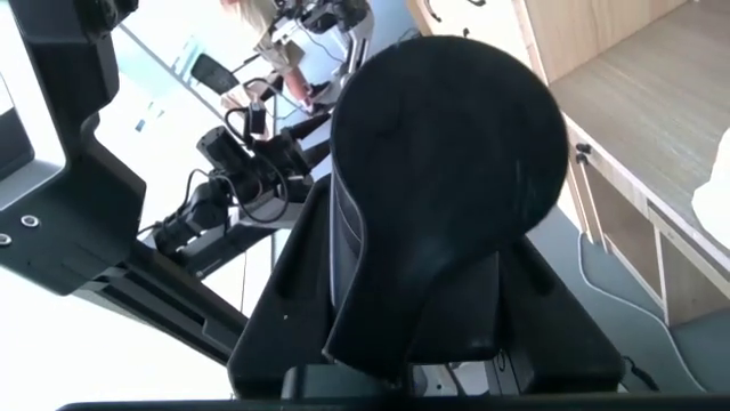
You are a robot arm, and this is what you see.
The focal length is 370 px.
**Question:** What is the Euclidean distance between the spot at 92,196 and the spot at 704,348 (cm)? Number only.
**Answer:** 131.0

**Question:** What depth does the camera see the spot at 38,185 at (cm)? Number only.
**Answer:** 22.0

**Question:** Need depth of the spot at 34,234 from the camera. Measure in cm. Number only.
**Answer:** 24.7

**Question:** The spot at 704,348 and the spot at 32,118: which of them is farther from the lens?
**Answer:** spot at 704,348

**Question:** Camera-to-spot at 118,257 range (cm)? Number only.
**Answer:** 28.1

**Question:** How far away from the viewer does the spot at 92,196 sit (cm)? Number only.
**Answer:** 25.1

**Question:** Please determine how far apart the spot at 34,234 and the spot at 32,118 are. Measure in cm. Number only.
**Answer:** 9.0

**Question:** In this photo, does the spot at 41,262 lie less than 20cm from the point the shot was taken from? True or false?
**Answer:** false

